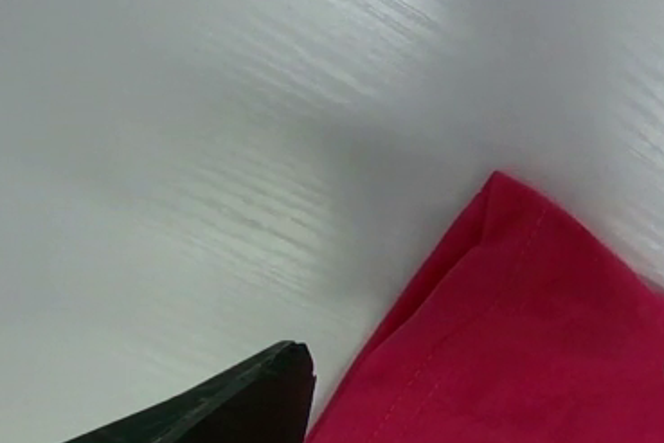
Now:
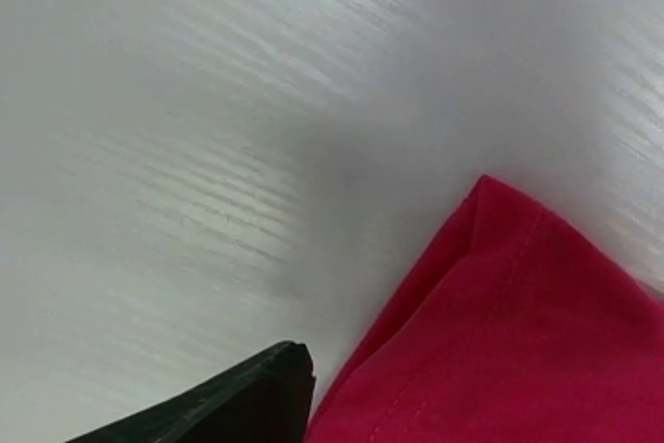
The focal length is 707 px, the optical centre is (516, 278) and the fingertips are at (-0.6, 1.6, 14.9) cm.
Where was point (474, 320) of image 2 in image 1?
[484, 306]
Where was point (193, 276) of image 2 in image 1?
[229, 260]
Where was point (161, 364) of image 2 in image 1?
[198, 342]
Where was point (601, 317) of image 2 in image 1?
[604, 308]
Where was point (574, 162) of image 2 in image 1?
[580, 162]
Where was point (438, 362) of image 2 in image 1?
[450, 346]
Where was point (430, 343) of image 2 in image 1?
[444, 326]
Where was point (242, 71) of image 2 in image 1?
[276, 72]
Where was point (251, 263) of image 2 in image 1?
[282, 250]
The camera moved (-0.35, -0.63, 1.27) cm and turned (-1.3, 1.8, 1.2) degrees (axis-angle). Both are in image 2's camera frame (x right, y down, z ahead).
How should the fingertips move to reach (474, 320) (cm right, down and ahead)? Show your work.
Same point in image 1: (484, 306)
Lens distortion: small
Without the rotation = (484, 306) rotated by (1.3, -1.8, -1.2) degrees = (462, 291)
Disparity in y = 291 - 320 = -29 px
Pixels from centre = 291 - 278 = 13 px
Depth = (focal length * move down - pixels from centre * move ahead) / disparity = (707 * (-0.63) - 13 * 1.27) / (-29) = (-445.41 - 16.51) / (-29) = -461.92 / (-29) = 15.9 cm
Right of the camera = (x - centre x) * depth / focal length = (474 - 516) * 15.9 / 707 = -0.9 cm
Down from the camera = (y - centre y) * depth / focal length = (320 - 278) * 15.9 / 707 = 0.9 cm
From the fingertips = (right, down, depth) - fingertips = (-0.9, 0.9, 15.9) - (-0.6, 1.6, 14.9) = (-0.3, -0.7, 1.0) cm
Would closing now pinch that exact spot? maybe
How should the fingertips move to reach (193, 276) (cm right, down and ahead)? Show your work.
Same point in image 1: (229, 260)
Lens distortion: small
Without the rotation = (229, 260) rotated by (1.3, -1.8, -1.2) degrees = (202, 250)
Disparity in y = 250 - 276 = -26 px
Pixels from centre = 250 - 278 = -28 px
Depth = (focal length * move down - pixels from centre * move ahead) / disparity = (707 * (-0.63) - (-28) * 1.27) / (-26) = (-445.41 - (-35.56)) / (-26) = -409.85 / (-26) = 15.8 cm
Right of the camera = (x - centre x) * depth / focal length = (193 - 516) * 15.8 / 707 = -7.2 cm
Down from the camera = (y - centre y) * depth / focal length = (276 - 278) * 15.8 / 707 = 0.0 cm
From the fingertips = (right, down, depth) - fingertips = (-7.2, 0.0, 15.8) - (-0.6, 1.6, 14.9) = (-6.6, -1.6, 0.9) cm
Would closing now pinch that exact spot? no
